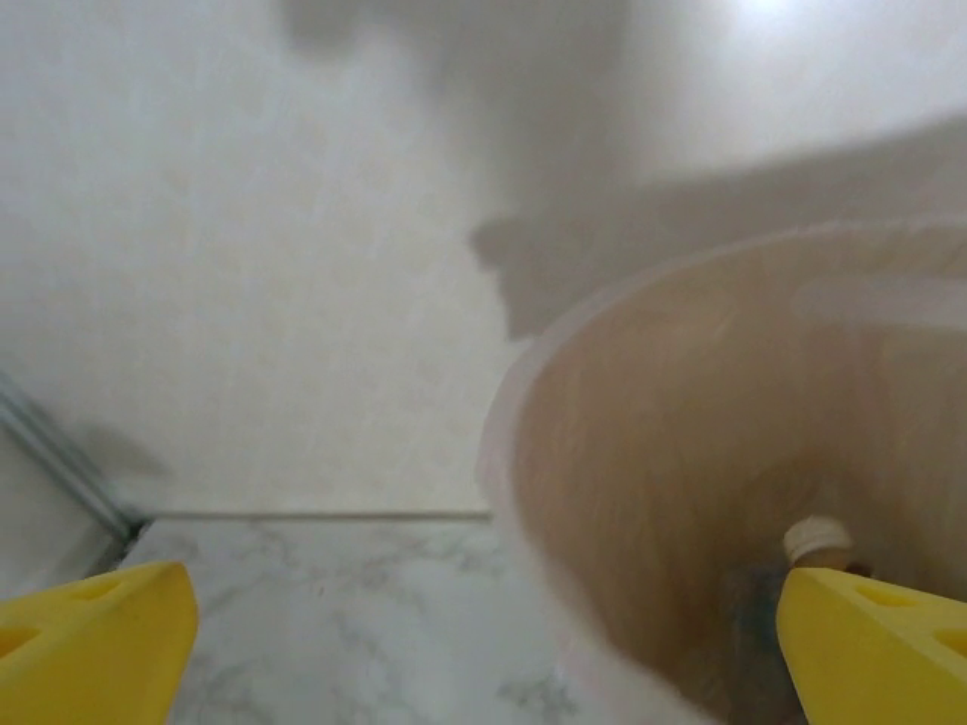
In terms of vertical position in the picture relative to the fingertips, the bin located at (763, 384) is further up.
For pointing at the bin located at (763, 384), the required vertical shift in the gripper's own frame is down.
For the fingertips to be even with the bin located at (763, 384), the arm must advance 24.7 centimetres.
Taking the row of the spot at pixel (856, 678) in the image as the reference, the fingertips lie above it.
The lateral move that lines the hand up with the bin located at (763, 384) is 16.3 centimetres to the right.
